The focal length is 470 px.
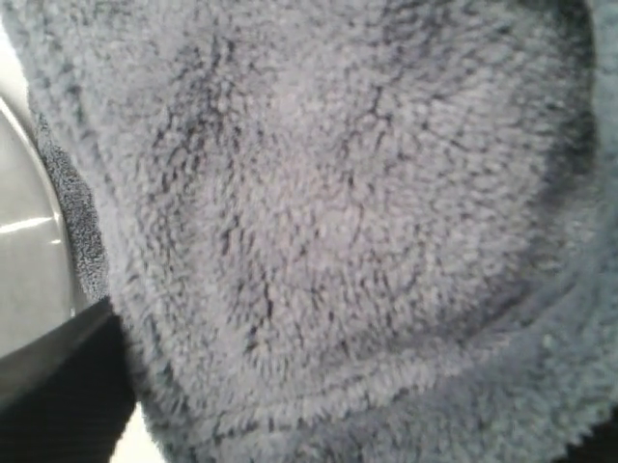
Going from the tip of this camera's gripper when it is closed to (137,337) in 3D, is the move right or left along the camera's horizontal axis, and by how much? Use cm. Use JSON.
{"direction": "left", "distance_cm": 3.5}

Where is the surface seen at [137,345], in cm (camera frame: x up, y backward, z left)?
(-2.6, -9.3, 3.3)

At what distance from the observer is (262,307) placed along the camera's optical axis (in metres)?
0.088

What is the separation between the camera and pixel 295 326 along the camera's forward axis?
8.6 cm

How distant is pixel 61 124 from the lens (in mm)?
97

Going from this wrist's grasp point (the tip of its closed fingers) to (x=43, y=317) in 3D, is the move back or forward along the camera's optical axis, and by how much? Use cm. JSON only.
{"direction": "forward", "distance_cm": 12.6}

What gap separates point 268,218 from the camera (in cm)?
8.7

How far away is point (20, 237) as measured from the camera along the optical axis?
241 mm

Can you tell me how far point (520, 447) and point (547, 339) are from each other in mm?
17

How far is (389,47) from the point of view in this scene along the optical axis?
0.254 feet

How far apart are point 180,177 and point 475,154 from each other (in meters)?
0.053

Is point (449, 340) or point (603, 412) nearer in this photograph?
point (603, 412)

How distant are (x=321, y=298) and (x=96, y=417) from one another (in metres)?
0.042

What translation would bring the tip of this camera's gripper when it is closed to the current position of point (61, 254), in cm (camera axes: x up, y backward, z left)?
(1.0, -11.8, 12.3)

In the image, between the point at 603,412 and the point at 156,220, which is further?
the point at 156,220

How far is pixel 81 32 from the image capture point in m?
0.094

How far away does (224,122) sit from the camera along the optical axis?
89 mm

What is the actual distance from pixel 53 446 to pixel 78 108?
0.061 m

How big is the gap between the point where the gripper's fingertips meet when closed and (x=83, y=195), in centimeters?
15.7

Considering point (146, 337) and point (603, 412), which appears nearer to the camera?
point (603, 412)

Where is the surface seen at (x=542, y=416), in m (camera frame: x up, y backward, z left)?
(-0.033, -0.076, -0.037)

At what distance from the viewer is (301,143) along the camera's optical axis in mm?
84

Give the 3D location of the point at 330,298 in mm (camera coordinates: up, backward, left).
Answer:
(-16, -84, -4)

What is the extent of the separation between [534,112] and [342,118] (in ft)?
0.099
